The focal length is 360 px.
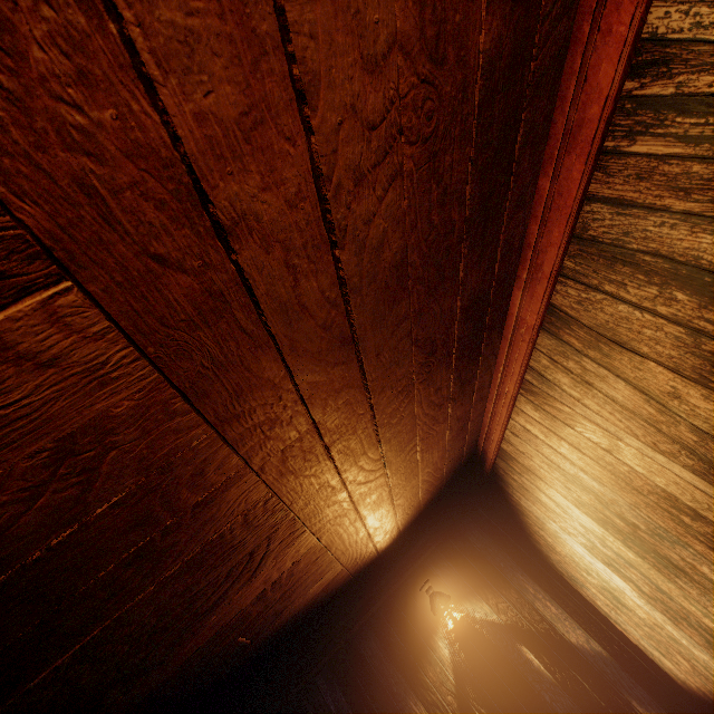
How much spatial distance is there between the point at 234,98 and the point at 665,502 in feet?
10.5

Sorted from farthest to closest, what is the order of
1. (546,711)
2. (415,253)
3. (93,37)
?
(546,711) → (415,253) → (93,37)

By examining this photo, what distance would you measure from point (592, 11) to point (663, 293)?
1166mm

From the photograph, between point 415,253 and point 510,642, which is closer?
point 415,253

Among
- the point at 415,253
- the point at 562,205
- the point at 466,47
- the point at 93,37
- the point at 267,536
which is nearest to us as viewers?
the point at 93,37

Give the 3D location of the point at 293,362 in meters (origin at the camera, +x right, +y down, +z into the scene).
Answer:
(-0.23, 0.02, 1.32)

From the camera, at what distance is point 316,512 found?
2156 mm

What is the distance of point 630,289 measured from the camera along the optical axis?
1.76 metres

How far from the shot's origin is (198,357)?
41.1 inches

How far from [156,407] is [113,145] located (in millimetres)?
675

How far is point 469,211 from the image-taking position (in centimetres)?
150

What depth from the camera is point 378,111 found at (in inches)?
38.9

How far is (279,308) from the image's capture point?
44.8 inches

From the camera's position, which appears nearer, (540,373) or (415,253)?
(415,253)

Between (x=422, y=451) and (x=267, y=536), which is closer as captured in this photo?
(x=267, y=536)

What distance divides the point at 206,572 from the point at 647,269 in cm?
253

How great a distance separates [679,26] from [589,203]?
631mm

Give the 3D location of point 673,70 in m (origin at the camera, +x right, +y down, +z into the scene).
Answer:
(1.09, -0.99, 1.23)

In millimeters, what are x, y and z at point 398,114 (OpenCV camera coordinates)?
(121, -702, 1033)

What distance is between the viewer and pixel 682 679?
3.49 meters

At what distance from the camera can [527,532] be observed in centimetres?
437

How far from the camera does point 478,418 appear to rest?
3311mm

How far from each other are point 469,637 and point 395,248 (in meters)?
4.65
